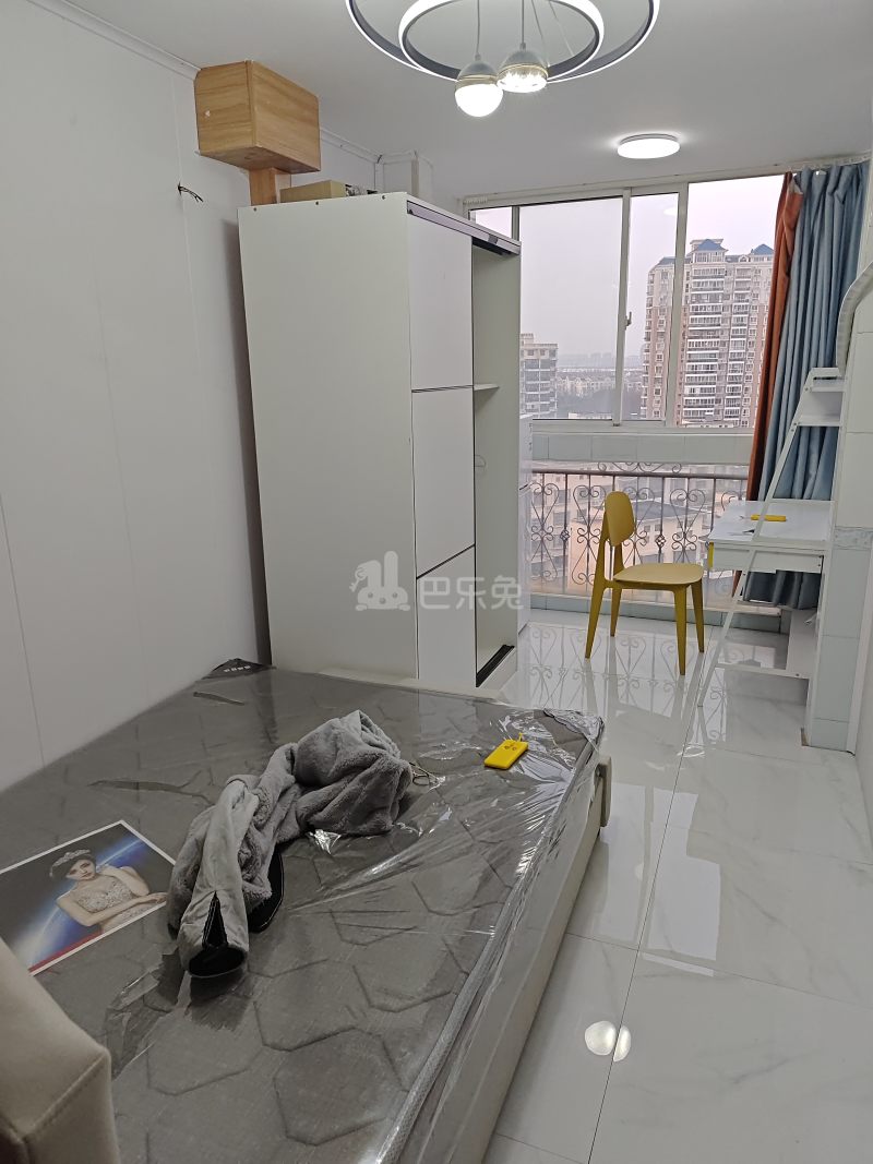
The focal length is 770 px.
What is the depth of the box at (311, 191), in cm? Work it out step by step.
Edges: (279, 196), (351, 188)
Physical size ≈ 24.6 cm
Size in pixels = √((351 - 279)² + (196 - 188)²) = 72 px
Distance = focal length · physical size / size in pixels = 770 · 24.6 / 72 = 263.1 cm
